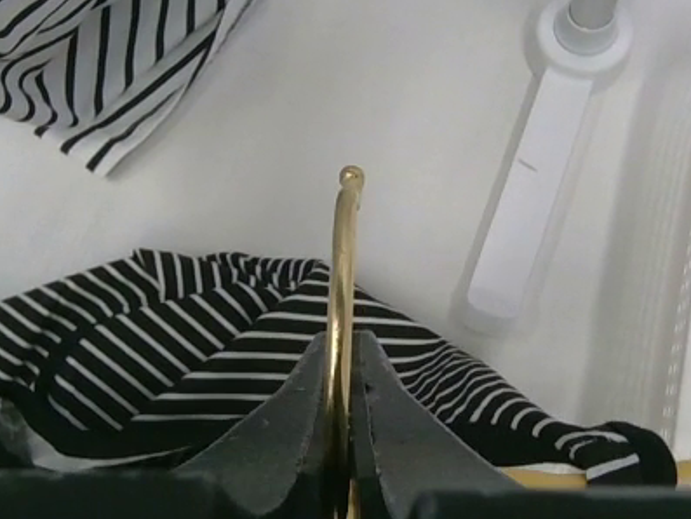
> What depth does the camera see the spot at column 6, row 368 at? Give it in cm. Reply in plain English.
Close to 36.2 centimeters.
> The spot at column 437, row 465 or the spot at column 6, row 157, which one's closer? Reply in plain English.
The spot at column 437, row 465 is closest.
> Could you work out the distance between the spot at column 380, row 187 and the spot at column 72, row 269? Give it in cm. Reply in plain English.
About 19.0 centimeters apart.
> How far does the spot at column 72, row 269 lie from the point of view of this shot? Give it in cm. Reply in plain English.
I'd estimate 40.9 centimeters.
> How far off is the spot at column 380, row 187 from whoever took this picture? Give it in cm. Reply in plain English.
Estimated at 40.7 centimeters.
